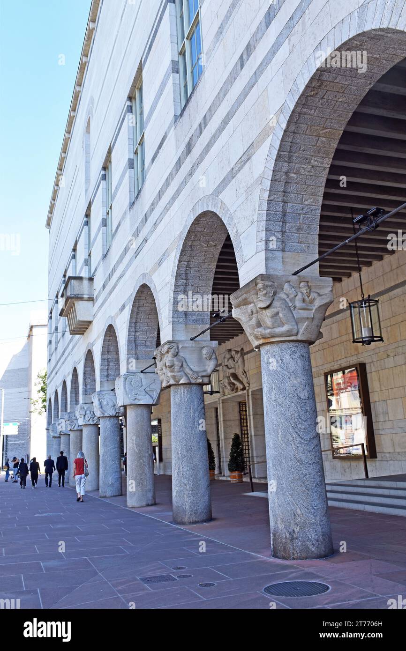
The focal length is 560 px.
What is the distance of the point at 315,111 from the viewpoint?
5.84 meters

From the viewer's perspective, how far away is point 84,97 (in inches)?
906

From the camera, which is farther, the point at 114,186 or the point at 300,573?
the point at 114,186

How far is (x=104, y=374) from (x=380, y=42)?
528 inches

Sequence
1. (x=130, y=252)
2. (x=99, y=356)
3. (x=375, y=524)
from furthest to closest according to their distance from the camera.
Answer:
(x=99, y=356)
(x=130, y=252)
(x=375, y=524)

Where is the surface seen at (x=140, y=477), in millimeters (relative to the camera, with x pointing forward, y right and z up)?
(12938, -1435, -3478)

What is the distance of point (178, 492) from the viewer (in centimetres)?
964

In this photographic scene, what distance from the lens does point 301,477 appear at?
6.00 metres

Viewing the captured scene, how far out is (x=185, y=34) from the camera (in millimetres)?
10047

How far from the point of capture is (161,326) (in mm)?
10523

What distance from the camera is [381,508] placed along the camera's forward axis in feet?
30.7

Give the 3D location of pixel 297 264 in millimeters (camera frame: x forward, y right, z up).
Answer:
(6496, 1088, 699)

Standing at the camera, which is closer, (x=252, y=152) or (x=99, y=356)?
(x=252, y=152)

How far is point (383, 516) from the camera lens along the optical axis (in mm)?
8945

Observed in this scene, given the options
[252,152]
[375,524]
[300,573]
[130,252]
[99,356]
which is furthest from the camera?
[99,356]

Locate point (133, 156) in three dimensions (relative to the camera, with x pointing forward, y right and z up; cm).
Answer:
(1396, -171, 418)

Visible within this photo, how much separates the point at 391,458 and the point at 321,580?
7136 mm

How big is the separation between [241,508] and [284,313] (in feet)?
20.3

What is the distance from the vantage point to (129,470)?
12906 millimetres

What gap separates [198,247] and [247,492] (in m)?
7.33

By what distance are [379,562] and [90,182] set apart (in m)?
17.6

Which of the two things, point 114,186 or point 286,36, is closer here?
point 286,36

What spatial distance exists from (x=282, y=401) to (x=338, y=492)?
5.73 meters
